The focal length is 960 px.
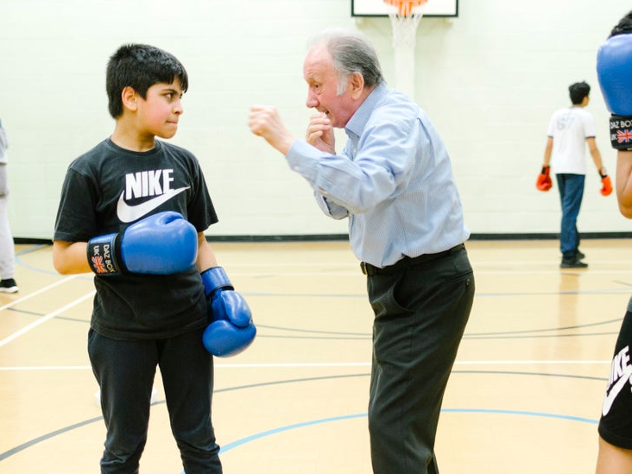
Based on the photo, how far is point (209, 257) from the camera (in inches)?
116

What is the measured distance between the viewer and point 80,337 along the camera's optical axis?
6303mm

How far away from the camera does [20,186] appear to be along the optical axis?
39.9 ft

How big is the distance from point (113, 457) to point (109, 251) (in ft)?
1.96

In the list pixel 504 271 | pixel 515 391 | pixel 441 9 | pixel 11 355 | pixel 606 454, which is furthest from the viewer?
pixel 441 9

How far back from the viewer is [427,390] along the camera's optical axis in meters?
2.54

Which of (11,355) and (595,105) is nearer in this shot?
(11,355)

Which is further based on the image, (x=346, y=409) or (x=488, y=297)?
(x=488, y=297)

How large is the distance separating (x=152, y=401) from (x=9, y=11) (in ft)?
28.0

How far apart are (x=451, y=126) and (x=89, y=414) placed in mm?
8158

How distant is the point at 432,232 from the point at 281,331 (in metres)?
4.00

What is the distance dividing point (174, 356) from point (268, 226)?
9.43m

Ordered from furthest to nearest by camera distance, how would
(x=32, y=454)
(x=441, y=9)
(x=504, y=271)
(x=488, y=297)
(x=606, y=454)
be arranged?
(x=441, y=9)
(x=504, y=271)
(x=488, y=297)
(x=32, y=454)
(x=606, y=454)

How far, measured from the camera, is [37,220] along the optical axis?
12.2m

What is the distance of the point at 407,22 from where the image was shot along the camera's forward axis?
1151 centimetres

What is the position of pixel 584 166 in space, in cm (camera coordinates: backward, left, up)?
(-890, -251, 67)

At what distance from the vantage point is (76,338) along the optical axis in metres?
6.28

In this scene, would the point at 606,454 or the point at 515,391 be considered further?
the point at 515,391

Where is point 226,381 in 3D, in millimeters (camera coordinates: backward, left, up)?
(-5073, 469, -760)

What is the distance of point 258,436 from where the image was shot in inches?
160

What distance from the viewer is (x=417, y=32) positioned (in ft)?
38.5

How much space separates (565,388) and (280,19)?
8.03 m

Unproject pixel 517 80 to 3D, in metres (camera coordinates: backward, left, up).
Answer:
(-11.74, -2.47, 1.92)
